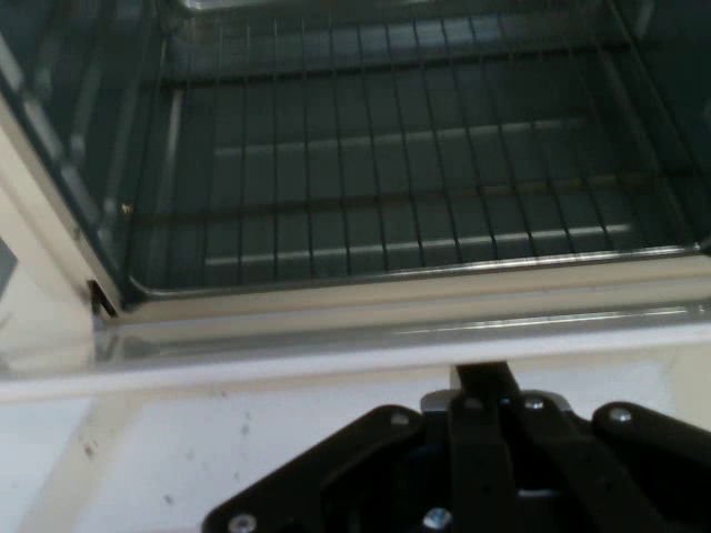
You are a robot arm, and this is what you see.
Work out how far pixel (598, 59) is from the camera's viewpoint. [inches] 20.4
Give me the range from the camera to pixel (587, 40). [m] 0.530
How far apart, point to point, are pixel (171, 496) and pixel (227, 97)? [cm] 30.0
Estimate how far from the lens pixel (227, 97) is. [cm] 52.7
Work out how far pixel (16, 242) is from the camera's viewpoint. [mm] 325
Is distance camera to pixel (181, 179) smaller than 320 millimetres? no
